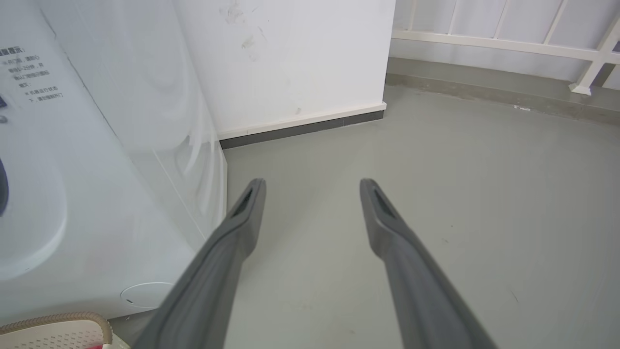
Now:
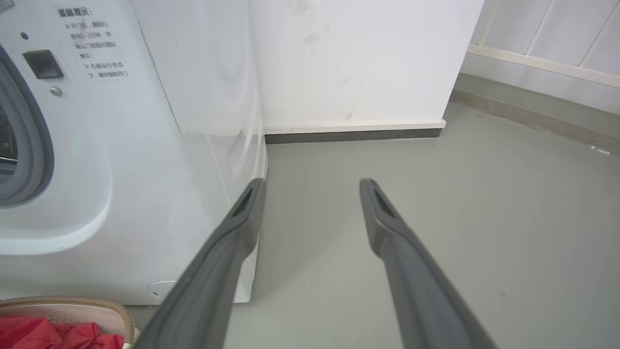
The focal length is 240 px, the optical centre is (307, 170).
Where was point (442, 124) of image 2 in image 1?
[384, 106]
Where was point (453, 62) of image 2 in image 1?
[381, 49]
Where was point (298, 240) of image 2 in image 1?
[264, 231]
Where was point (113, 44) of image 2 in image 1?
[47, 73]
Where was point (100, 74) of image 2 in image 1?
[39, 98]
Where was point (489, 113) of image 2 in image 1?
[426, 91]
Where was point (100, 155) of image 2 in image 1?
[50, 172]
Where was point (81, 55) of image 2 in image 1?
[20, 85]
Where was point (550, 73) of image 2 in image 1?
[473, 48]
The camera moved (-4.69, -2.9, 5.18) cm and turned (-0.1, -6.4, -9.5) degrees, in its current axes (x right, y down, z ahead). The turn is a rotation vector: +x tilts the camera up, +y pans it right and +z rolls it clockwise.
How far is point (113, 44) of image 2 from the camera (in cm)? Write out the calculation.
Match in image 1: (47, 73)
Lens distortion: too large to triangulate
Depth ~ 16.5 cm
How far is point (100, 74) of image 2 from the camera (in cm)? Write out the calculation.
Match in image 1: (39, 98)
Lens distortion: too large to triangulate
Depth ~ 17.7 cm
